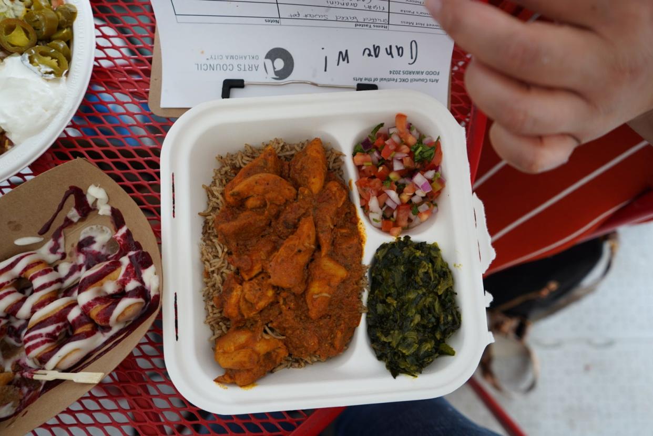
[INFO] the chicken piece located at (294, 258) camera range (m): 0.36
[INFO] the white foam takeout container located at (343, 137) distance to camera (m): 0.39
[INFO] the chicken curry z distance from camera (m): 0.36
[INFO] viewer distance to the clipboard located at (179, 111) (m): 0.38
